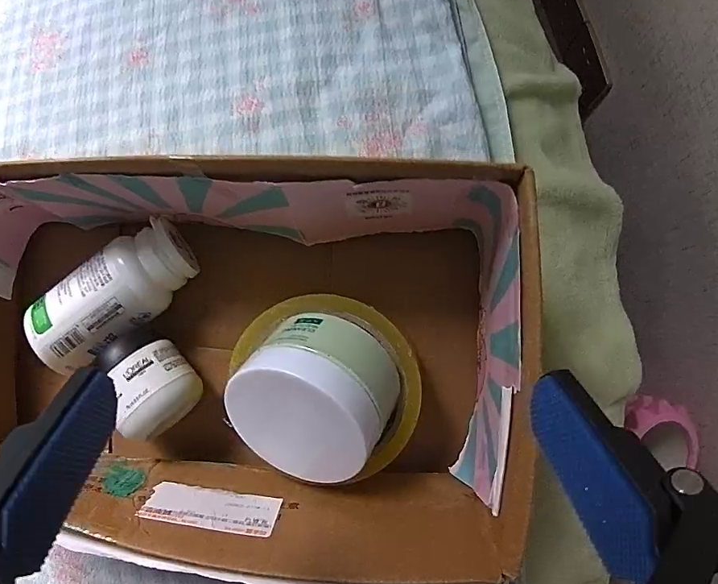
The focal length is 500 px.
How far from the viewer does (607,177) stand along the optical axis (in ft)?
1.647

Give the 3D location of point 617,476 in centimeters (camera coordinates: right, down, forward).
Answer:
(4.7, 3.5, 7.7)

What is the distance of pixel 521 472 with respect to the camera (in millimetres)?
174

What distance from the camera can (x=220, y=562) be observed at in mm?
176

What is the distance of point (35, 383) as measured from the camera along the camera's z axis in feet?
0.919

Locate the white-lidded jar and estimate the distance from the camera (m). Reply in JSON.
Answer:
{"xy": [319, 402], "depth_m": 0.194}

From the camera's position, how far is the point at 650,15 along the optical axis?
345 millimetres

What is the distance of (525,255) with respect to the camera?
177mm

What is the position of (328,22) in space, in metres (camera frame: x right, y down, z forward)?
(-0.018, -0.176, 0.291)

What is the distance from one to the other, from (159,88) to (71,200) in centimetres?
11.0

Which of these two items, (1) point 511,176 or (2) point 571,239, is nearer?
(1) point 511,176

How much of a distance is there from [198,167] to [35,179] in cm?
9.4

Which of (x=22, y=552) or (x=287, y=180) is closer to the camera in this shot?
(x=22, y=552)

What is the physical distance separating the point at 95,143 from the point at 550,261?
0.309 meters

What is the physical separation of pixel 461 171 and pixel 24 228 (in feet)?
0.904

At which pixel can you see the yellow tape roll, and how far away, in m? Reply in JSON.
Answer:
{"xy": [406, 404], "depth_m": 0.225}

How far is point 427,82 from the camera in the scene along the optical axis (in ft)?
0.921

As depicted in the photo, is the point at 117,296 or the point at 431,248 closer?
the point at 117,296

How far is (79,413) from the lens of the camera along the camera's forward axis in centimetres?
8.9
